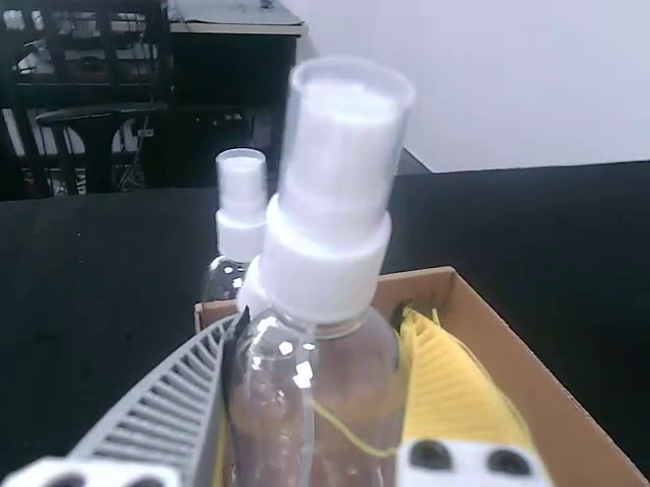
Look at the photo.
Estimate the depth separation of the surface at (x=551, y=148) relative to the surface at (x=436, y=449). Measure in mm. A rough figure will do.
about 875 millimeters
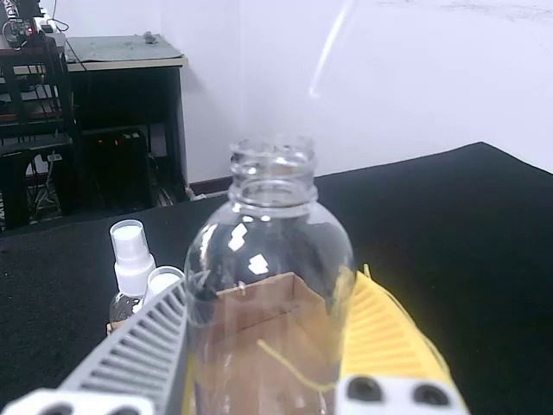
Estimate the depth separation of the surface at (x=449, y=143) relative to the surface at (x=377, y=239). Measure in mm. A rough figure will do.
about 378 millimeters
